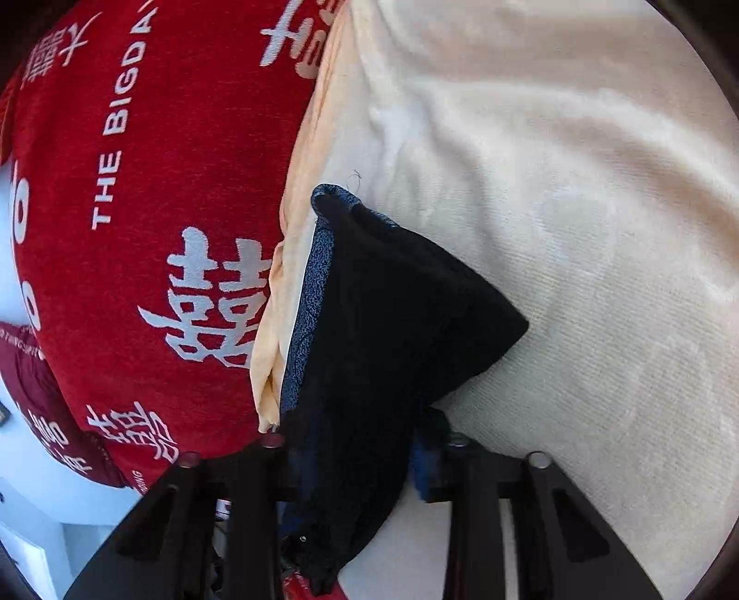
### Which object has the greater depth, pixel column 284, row 483 or pixel column 302, row 214?
pixel column 302, row 214

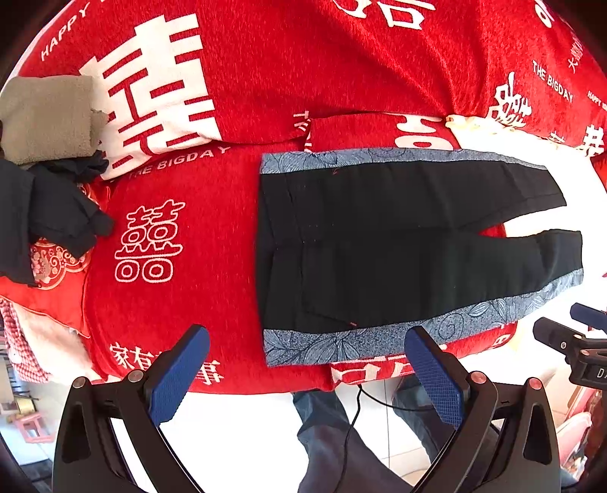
### Which object has the greater depth, pixel column 128, row 151 or pixel column 499, row 280?
pixel column 128, row 151

